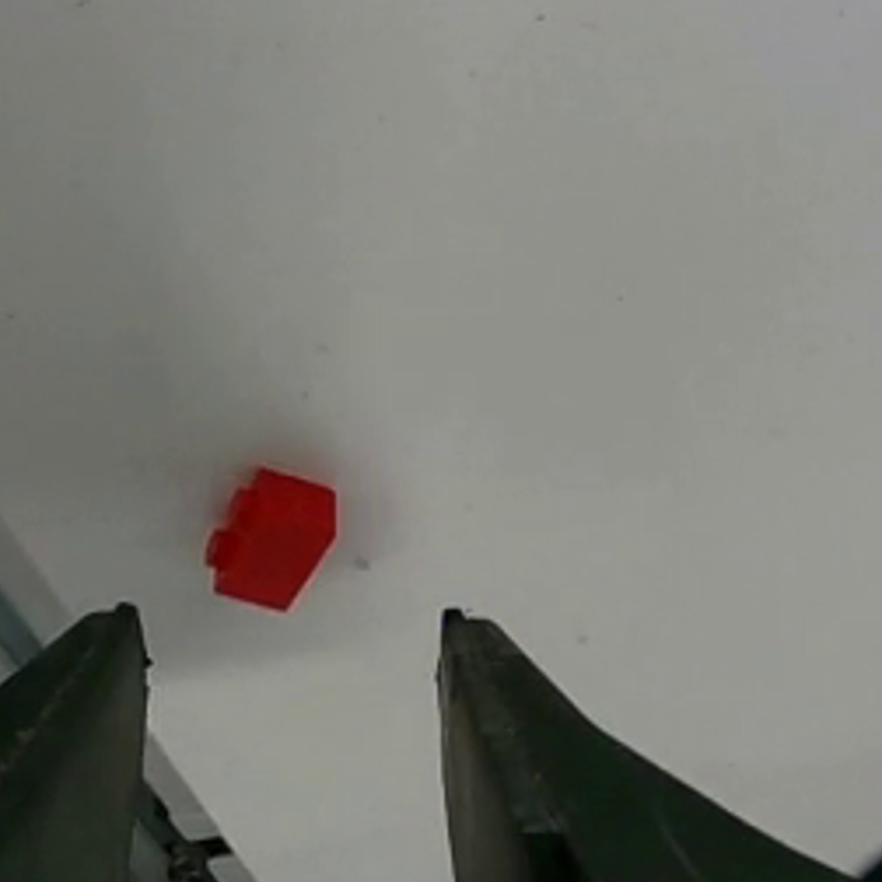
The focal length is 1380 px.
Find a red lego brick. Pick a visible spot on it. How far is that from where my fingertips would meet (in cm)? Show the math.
Where the fingertips would meet: pixel (286, 648), depth ≈ 14.9 cm
Red lego brick: pixel (278, 530), depth ≈ 16.2 cm
Ahead = object depth − fingertip depth = 16.2 − 14.9 = 1.3 cm
Right of the fingertips ≈ -0.2 cm
Down from the fingertips ≈ -1.2 cm
Straight-line distance = √(ahead² + right² + down²) = √(1.3² + (-0.2)² + (-1.2)²) = 1.8 cm
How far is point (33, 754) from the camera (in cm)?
10.4
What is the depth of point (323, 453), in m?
0.161
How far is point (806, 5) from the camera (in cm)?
12.1
